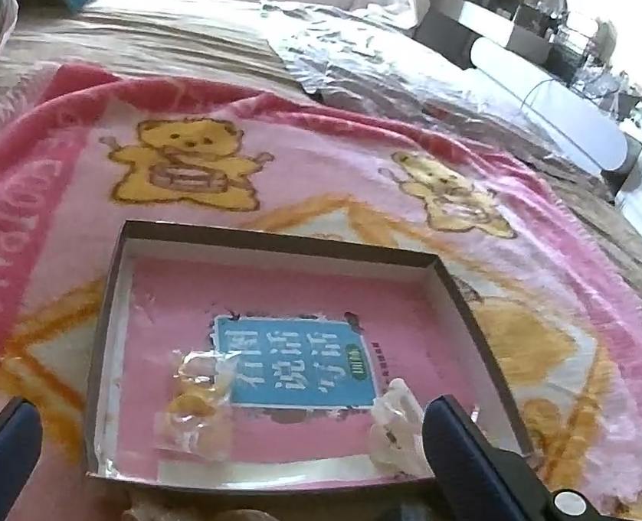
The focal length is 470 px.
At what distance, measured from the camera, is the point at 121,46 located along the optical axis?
32.93 inches

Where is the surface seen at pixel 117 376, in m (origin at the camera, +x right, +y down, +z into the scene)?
(-0.136, 0.079, 0.291)

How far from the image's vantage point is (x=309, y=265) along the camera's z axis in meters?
0.436

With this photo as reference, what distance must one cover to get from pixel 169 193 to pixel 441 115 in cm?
67.3

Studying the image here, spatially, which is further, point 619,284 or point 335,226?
point 619,284

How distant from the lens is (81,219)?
403mm

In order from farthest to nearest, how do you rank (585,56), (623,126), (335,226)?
(585,56) > (623,126) > (335,226)

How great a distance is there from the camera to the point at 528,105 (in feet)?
6.485

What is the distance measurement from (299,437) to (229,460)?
5.3 cm

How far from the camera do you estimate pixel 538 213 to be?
0.747 m

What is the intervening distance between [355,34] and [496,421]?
1414 mm

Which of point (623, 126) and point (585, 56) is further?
point (585, 56)

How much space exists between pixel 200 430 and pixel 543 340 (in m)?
0.393

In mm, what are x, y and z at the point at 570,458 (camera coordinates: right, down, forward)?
(241, 176, 368)

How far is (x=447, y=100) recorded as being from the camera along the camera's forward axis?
3.501 feet

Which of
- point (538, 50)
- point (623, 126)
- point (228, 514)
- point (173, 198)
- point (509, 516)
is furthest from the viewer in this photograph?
point (538, 50)

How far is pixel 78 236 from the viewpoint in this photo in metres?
0.387

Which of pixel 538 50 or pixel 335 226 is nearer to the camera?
pixel 335 226

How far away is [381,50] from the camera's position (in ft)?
4.539

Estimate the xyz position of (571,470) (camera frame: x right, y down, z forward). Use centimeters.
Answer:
(23.8, 18.3, 35.8)

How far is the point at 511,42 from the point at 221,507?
246.3 centimetres

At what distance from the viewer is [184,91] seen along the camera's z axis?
643 mm

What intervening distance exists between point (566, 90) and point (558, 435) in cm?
189.4
